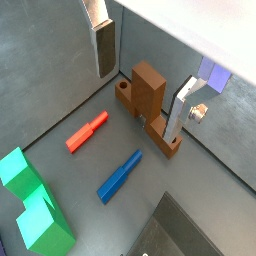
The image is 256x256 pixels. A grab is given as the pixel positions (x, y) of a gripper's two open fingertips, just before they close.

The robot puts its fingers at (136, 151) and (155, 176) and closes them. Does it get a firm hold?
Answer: No

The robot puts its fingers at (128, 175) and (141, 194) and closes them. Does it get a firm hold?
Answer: No

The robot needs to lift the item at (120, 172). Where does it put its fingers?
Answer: [[116, 159], [135, 185]]

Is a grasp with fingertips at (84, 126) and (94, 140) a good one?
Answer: Yes

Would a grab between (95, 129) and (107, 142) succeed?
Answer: No

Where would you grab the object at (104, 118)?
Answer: [[82, 125], [95, 142]]

